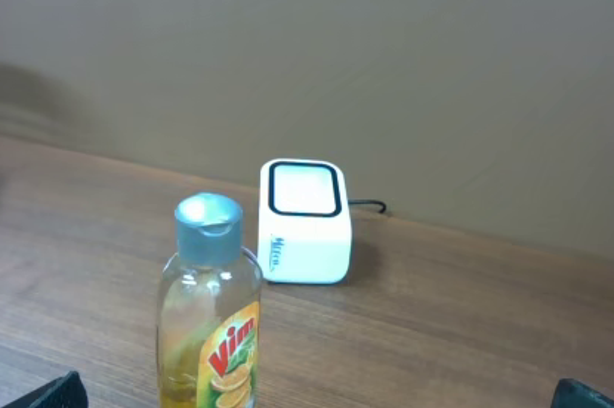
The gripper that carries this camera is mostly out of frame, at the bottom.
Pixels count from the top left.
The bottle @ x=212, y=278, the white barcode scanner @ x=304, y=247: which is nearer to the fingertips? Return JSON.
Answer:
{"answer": "bottle"}
